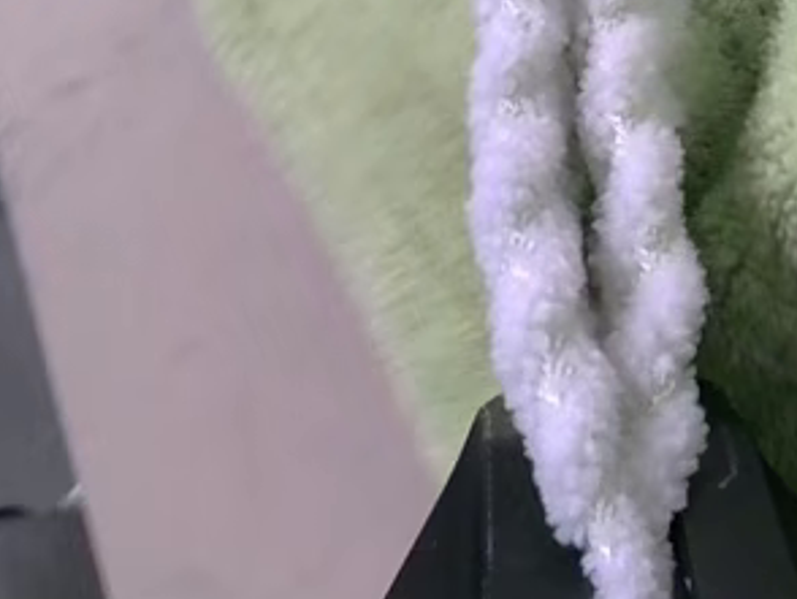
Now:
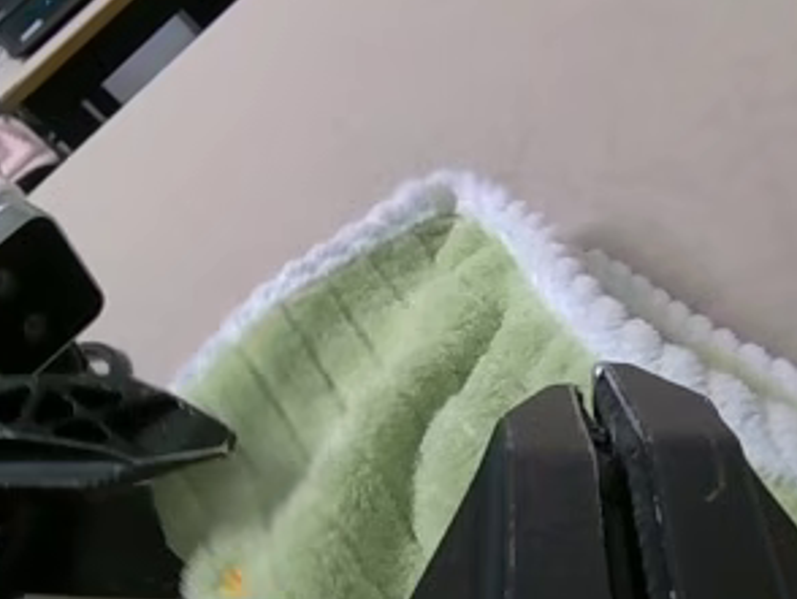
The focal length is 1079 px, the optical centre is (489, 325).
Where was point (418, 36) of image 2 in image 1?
out of view
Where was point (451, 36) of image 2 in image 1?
out of view
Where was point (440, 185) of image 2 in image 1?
out of view
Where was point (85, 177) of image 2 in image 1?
out of view
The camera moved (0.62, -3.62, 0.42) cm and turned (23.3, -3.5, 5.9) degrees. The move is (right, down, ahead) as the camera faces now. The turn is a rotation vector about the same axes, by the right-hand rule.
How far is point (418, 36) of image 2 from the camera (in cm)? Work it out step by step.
Match in image 1: out of view, so can't triangulate
Depth by eye ≈ 39.9 cm
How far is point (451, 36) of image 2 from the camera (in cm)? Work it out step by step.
Match in image 1: out of view, so can't triangulate
Depth by eye ≈ 38.0 cm
